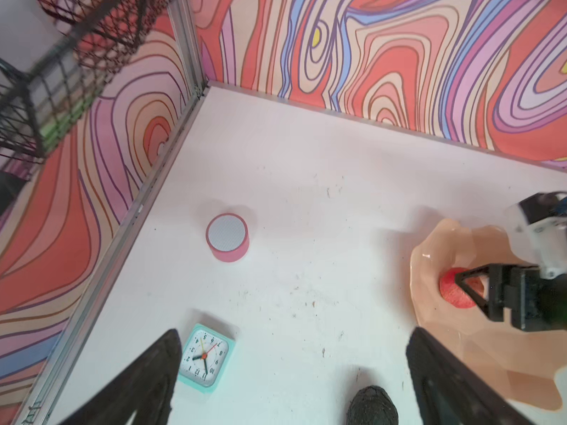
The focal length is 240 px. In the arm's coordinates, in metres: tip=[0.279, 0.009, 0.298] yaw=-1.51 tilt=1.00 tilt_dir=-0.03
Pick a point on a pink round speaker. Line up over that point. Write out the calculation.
Pink round speaker: at (228, 229)
Going straight down, the gripper lands at: (262, 354)
Gap right in the picture ≈ -0.062 m
Gap up in the picture ≈ 0.153 m
Picture right, in the arm's axes = (cos(yaw), sin(yaw)) = (cos(-1.51), sin(-1.51)) = (0.061, -0.998)
Picture up, in the arm's axes = (-sin(yaw), cos(yaw)) = (0.998, 0.061)
Move = gap right × picture right + gap up × picture up = -0.062 × (0.061, -0.998) + 0.153 × (0.998, 0.061) = (0.149, 0.071) m
Goal = tip + move = (0.279, 0.009) + (0.149, 0.071) = (0.428, 0.080) m
Length of the move = √(0.149² + 0.071²) = 0.165 m
Lined up to begin with (within 0.02 m)? 0.165 ≥ 0.02, so no
